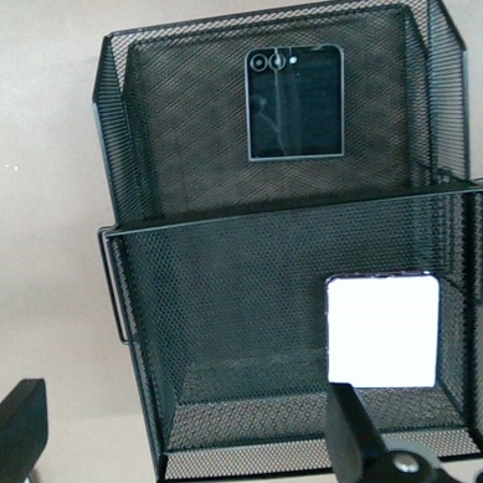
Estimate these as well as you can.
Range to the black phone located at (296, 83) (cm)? 35.3
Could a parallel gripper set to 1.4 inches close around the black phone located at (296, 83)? No.
